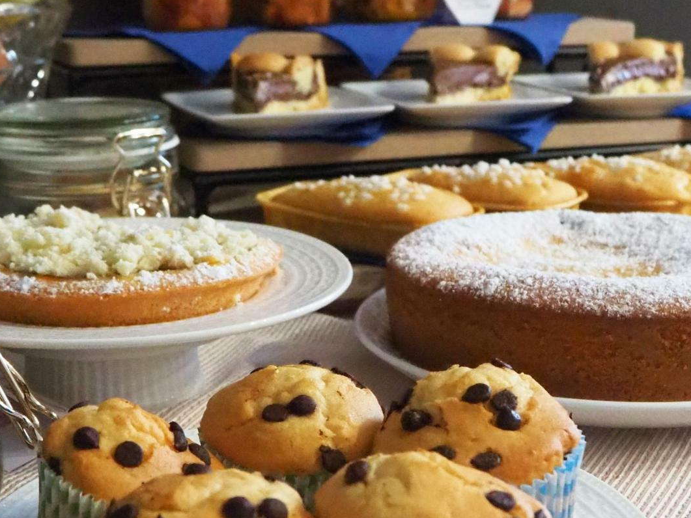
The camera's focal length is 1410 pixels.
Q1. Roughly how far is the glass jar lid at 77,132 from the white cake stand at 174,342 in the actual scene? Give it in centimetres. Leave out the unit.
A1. 18.8

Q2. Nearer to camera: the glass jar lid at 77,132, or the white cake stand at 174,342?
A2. white cake stand

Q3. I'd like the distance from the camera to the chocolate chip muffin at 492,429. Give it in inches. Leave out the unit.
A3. 20.4

